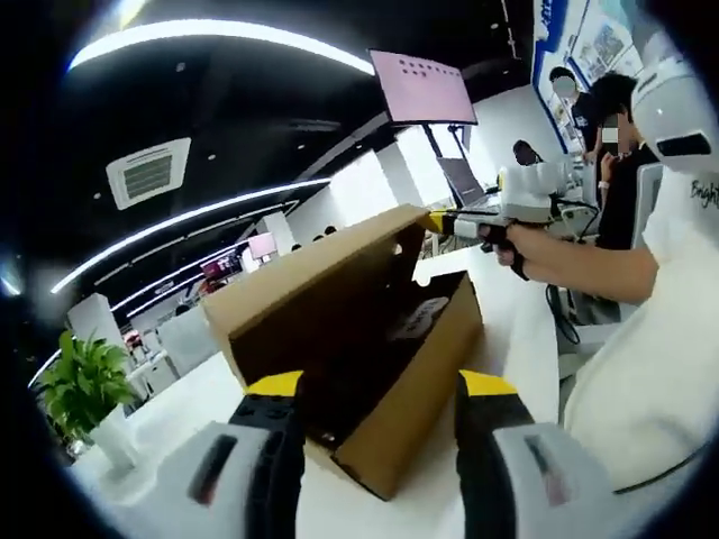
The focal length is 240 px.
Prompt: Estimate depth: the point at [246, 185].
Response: 141.6 inches.

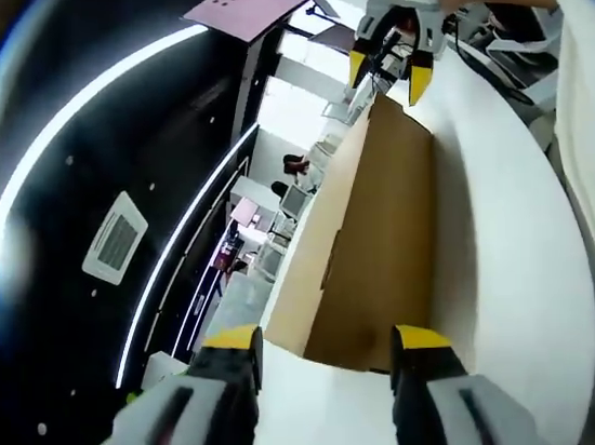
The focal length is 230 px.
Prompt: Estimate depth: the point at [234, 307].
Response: 45.2 inches.

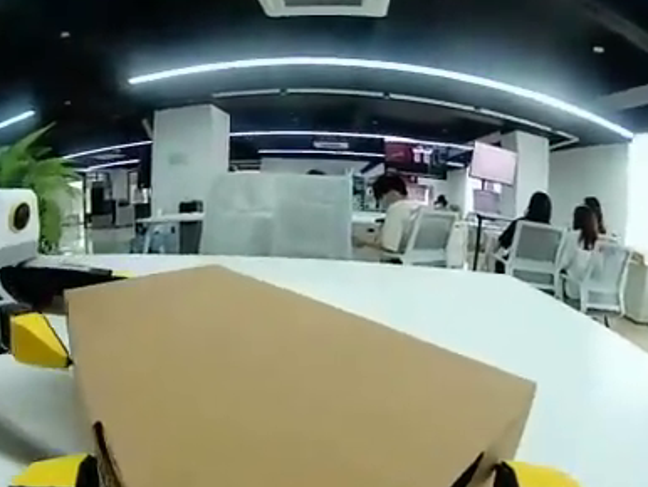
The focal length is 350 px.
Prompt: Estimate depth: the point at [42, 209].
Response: 19.0 inches.

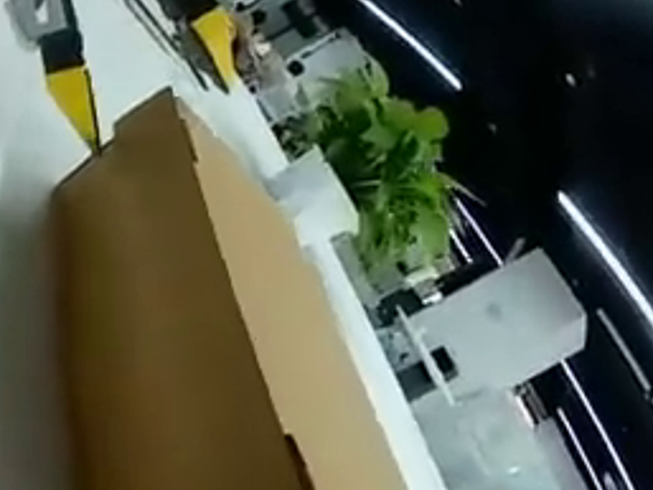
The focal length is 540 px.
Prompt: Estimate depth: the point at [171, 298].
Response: 7.7 inches.

